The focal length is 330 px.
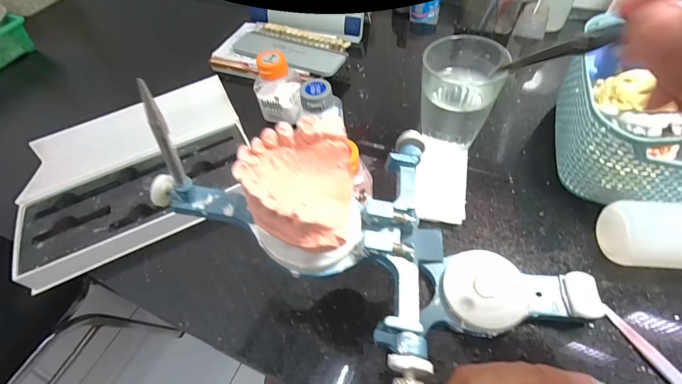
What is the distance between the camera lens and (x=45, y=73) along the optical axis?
0.709 m

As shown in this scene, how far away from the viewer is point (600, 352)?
0.729 ft

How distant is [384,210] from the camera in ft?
0.599

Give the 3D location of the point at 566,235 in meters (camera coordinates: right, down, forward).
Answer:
(0.185, 0.036, 0.272)

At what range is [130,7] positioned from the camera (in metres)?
0.980

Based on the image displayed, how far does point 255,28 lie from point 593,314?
48.4cm

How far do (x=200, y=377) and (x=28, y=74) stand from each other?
826mm

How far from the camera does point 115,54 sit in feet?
3.302

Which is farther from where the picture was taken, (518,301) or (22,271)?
(22,271)

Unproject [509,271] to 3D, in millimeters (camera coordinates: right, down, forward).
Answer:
(123, 58, 241)

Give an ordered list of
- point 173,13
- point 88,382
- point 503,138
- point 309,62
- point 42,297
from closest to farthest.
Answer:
point 503,138, point 309,62, point 42,297, point 88,382, point 173,13

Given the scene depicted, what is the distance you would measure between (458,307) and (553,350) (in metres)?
0.069

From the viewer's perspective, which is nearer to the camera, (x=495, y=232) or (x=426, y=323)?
(x=426, y=323)

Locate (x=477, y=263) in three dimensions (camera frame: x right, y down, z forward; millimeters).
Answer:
(101, 53, 244)

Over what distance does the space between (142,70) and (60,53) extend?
0.769 feet

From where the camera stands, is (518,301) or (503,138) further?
(503,138)

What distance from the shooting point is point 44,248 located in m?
0.284

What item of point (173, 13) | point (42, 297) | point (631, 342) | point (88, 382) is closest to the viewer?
point (631, 342)

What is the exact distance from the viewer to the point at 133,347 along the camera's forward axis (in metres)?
0.982

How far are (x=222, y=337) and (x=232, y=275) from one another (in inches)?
1.90

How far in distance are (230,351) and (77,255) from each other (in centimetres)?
15.8

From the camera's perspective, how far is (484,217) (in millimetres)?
288

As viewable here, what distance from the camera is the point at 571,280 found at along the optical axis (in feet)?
0.762
